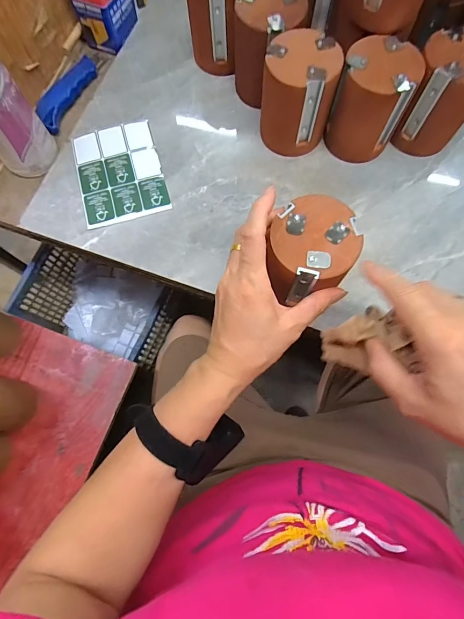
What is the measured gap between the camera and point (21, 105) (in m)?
0.384

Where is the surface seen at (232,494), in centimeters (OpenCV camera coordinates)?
(0.1, 18.6, 35.7)

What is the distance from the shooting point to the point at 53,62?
0.483m

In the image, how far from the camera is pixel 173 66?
485 mm

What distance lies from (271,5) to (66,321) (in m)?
0.942

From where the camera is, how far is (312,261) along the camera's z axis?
29.5 centimetres

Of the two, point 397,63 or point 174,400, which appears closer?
point 174,400

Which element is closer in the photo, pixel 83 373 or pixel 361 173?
pixel 361 173

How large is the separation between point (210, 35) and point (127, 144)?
16.7 centimetres

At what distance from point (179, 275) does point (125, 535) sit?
25.0 centimetres

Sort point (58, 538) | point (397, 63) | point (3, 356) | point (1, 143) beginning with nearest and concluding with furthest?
point (58, 538)
point (397, 63)
point (1, 143)
point (3, 356)

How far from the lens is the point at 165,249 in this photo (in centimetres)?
41.1

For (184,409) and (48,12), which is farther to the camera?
(48,12)

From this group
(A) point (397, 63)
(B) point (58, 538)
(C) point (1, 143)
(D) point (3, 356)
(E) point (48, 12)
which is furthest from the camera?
(D) point (3, 356)

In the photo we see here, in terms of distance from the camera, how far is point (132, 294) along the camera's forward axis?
1.009 meters

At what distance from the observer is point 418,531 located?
31.9 cm

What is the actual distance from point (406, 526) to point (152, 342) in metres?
0.721

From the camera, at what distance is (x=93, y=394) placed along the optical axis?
0.624 meters

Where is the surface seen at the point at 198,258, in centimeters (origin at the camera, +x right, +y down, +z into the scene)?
(-3.8, -5.8, 40.7)

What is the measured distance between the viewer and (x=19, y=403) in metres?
0.592

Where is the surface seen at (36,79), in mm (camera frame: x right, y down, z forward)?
(-259, -304, 469)

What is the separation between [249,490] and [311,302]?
199 millimetres

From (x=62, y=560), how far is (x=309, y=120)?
18.23 inches
